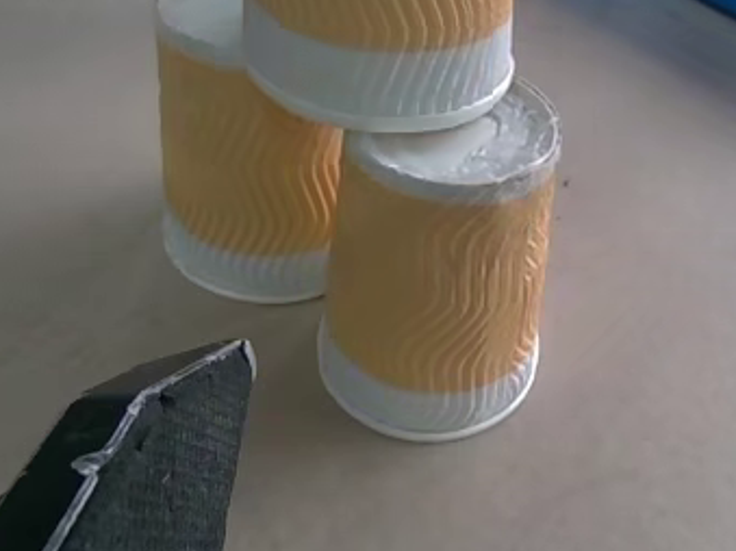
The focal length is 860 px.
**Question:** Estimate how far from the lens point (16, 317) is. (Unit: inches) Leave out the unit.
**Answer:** 10.8

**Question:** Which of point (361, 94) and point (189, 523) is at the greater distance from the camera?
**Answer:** point (361, 94)

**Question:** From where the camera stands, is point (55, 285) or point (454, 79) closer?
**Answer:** point (454, 79)

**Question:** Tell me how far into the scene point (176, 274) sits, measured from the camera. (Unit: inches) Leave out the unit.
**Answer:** 11.4

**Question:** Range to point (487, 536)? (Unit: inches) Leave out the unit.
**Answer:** 8.8

